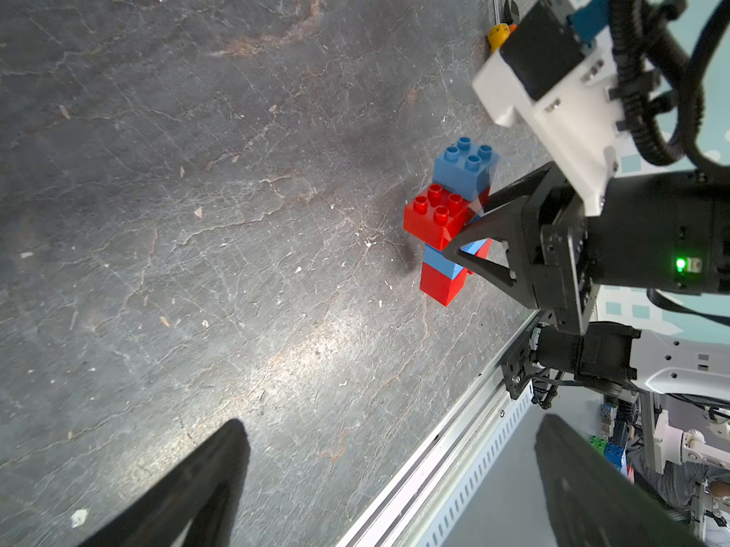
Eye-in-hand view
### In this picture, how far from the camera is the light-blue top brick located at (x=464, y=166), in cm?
19.3 centimeters

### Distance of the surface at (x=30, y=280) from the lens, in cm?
16.5 centimeters

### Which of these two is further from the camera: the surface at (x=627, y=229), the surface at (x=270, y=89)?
the surface at (x=270, y=89)

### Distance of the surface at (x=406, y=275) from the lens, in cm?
31.7 centimeters

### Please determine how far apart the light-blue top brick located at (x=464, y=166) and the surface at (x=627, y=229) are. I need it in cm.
9.5 centimeters

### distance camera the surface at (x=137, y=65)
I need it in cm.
18.4 centimeters

